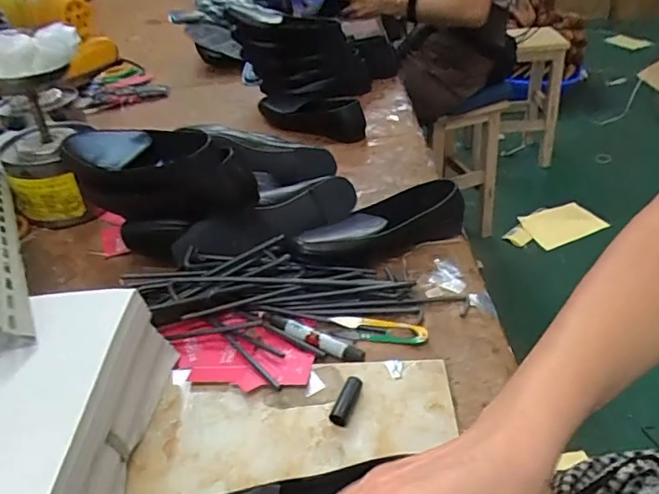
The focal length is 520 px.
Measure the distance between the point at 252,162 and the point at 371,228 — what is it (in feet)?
0.705

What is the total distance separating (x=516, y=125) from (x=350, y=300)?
83.85 inches

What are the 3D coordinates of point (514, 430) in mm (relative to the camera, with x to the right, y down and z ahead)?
(100, 99, 280)

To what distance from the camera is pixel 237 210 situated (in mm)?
614

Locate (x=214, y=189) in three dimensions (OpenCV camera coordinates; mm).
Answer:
(-128, -64, 579)

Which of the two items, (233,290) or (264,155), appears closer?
(233,290)

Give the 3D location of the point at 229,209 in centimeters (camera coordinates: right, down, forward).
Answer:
(-11.7, -4.4, 60.9)

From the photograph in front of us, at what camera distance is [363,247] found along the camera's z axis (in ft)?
1.983

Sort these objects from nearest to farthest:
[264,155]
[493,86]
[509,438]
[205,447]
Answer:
[509,438] < [205,447] < [264,155] < [493,86]

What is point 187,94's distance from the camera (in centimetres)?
116.5

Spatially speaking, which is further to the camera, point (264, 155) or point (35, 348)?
point (264, 155)

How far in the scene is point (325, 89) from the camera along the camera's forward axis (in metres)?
1.150

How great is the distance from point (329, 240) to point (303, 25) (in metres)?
0.626

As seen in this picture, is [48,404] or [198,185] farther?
[198,185]

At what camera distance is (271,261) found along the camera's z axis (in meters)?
0.594

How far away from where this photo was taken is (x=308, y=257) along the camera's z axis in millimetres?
594

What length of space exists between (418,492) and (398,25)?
1.467m

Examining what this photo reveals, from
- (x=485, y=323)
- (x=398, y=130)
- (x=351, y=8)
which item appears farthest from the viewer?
(x=351, y=8)

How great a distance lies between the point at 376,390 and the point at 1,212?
0.513 metres

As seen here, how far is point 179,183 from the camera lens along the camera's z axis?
58.0 cm

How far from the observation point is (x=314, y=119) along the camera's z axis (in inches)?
36.38

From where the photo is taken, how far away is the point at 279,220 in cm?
64.1

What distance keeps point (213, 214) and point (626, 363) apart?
1.475 ft
